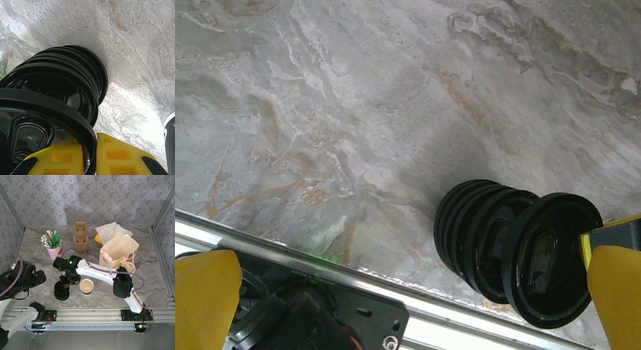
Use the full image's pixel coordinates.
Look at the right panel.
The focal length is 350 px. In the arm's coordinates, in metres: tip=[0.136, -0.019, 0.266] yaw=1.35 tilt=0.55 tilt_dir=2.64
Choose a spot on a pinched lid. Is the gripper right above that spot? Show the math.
Pinched lid: at (554, 261)
Going straight down, the gripper lands at: (369, 193)
Error right in the image ≈ 0.127 m
Error up in the image ≈ -0.041 m
Image right, in the arm's axes = (cos(yaw), sin(yaw)) = (cos(1.35), sin(1.35)) = (0.219, 0.976)
Image up, in the arm's axes = (-sin(yaw), cos(yaw)) = (-0.976, 0.219)
Move = error right * image right + error up * image up = 0.127 * (0.219, 0.976) + (-0.041) * (-0.976, 0.219) = (0.068, 0.115) m
Target = tip + move = (0.136, -0.019) + (0.068, 0.115) = (0.204, 0.096) m
Distance to move = sqrt(0.068^2 + 0.115^2) = 0.134 m
Lined up (within 0.02 m)? 0.134 >= 0.02, so no
